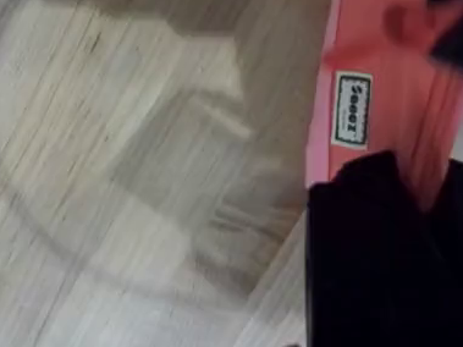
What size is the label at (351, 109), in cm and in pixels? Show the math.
Real size ≈ 3.4 cm
Edge pixels: (349, 148), (354, 71)
Size in the image = √((354 − 349)² + (148 − 71)²) = 77 px
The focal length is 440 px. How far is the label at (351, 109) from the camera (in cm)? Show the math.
Depth = focal length × real size / size in the image = 440 × 3.4 / 77 = 19.4 cm
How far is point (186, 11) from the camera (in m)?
0.235
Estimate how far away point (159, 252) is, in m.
0.256
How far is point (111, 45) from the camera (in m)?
0.232
